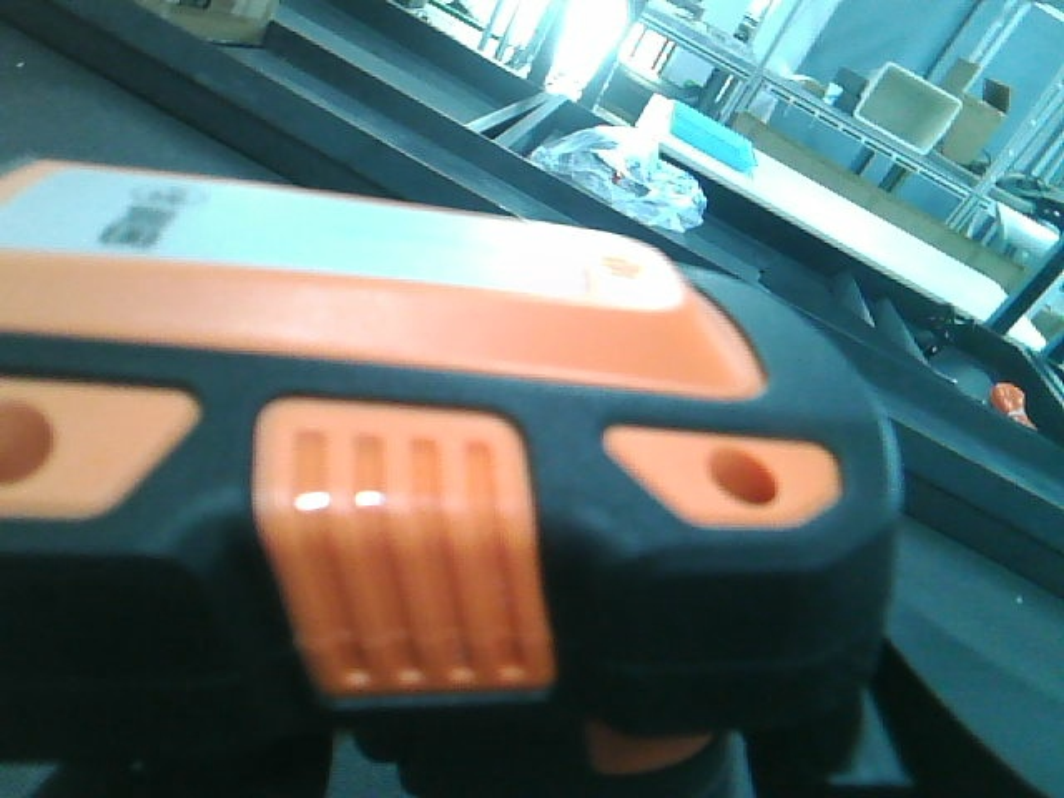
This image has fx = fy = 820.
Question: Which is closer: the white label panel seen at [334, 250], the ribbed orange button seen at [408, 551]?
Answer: ribbed orange button

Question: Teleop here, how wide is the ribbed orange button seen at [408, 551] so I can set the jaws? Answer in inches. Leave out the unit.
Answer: 0.8

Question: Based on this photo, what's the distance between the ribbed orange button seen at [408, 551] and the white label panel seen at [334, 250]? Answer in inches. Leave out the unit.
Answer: 1.3

